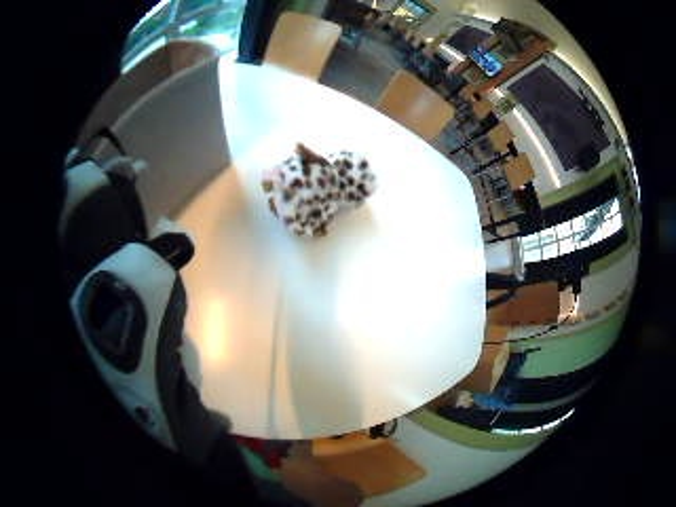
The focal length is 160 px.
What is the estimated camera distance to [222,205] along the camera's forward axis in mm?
184

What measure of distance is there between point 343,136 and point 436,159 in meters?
0.33

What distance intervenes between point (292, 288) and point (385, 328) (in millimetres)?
166

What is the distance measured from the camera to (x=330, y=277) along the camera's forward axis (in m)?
0.23

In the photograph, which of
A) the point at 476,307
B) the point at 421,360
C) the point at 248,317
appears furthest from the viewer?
the point at 476,307

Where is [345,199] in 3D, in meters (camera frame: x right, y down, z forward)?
(0.003, -0.058, 0.205)

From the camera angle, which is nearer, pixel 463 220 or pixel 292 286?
pixel 292 286

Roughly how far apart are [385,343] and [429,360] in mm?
148

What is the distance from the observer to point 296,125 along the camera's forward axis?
25.4cm

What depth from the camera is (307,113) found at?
10.62 inches

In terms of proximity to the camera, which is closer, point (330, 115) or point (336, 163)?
point (336, 163)

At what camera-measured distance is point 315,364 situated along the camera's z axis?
0.19 m

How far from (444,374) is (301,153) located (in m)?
0.54

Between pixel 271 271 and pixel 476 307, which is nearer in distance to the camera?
pixel 271 271

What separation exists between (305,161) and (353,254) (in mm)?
151

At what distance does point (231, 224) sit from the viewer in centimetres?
18.5

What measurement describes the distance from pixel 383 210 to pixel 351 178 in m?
0.12

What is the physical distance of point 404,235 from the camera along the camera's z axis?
0.30m

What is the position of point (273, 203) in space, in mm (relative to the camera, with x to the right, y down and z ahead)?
(-81, -47, 174)

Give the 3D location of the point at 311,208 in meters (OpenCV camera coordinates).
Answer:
(-0.035, -0.040, 0.173)

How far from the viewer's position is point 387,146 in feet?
1.11

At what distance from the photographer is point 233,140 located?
0.20 meters

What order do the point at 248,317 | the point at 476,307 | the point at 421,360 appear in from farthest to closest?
the point at 476,307
the point at 421,360
the point at 248,317
